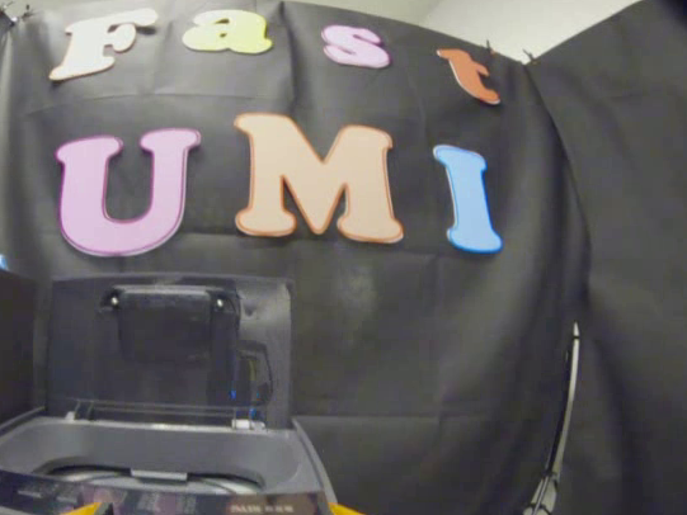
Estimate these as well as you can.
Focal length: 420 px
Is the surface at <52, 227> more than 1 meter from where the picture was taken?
no
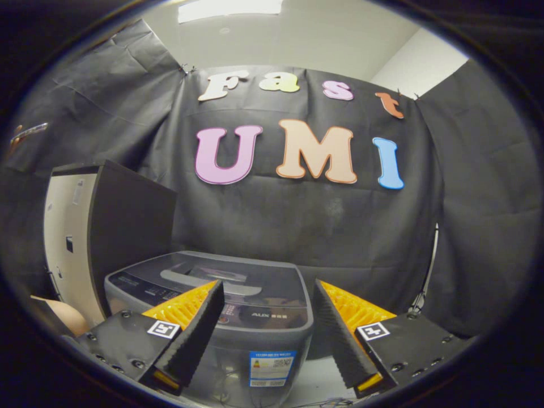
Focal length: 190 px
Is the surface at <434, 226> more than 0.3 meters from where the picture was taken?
yes
